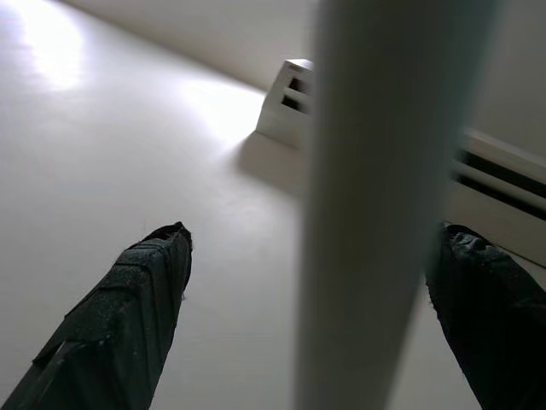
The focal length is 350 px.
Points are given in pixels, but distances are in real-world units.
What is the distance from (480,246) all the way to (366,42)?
5.6 cm

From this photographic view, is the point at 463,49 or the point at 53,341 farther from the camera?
the point at 463,49

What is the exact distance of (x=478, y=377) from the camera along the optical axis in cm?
7.6

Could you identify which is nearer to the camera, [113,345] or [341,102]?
[113,345]

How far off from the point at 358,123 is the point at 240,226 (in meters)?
0.179

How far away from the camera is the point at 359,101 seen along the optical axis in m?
0.083

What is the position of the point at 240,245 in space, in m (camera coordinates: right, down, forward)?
(-0.023, 0.029, 0.234)

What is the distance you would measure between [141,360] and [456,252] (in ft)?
0.248

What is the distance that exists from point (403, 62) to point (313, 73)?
24mm

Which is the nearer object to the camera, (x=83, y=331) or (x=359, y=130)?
(x=83, y=331)

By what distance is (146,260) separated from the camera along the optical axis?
77 millimetres

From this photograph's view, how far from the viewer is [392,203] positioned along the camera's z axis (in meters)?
0.089

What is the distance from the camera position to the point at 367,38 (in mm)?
78

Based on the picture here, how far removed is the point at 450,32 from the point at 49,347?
0.107 meters

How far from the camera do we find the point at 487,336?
0.235 feet

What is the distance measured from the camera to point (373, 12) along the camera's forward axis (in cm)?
7.5

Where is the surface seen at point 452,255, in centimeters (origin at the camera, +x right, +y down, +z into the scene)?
(4.4, 1.3, 8.3)

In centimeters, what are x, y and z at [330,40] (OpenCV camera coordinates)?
(1.4, -3.9, 8.3)

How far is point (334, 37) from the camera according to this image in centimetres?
8.1

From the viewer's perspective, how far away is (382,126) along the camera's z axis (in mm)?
82
